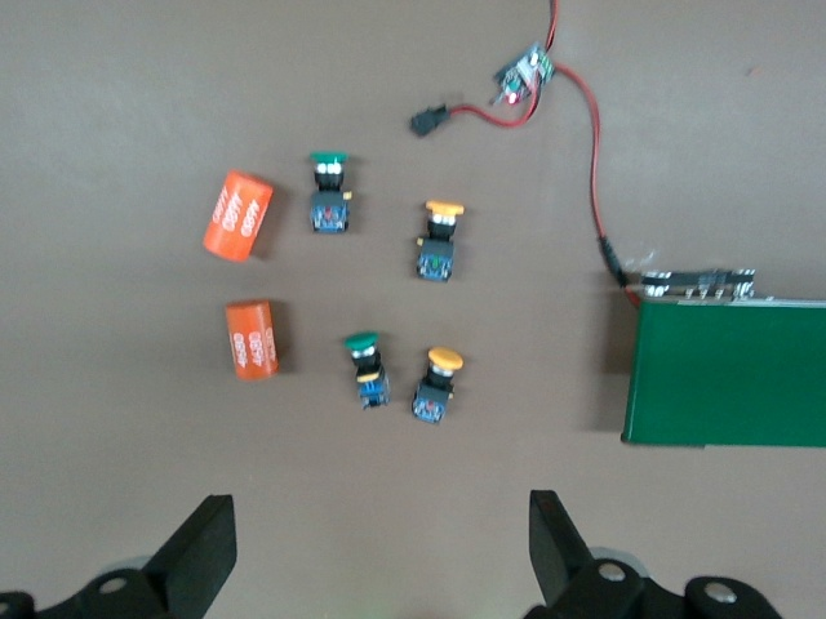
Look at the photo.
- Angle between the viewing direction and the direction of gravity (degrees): 13
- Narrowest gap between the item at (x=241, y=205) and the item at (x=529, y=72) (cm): 23.5
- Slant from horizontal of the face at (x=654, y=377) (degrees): 4
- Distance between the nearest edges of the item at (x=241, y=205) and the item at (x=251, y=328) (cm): 4.3
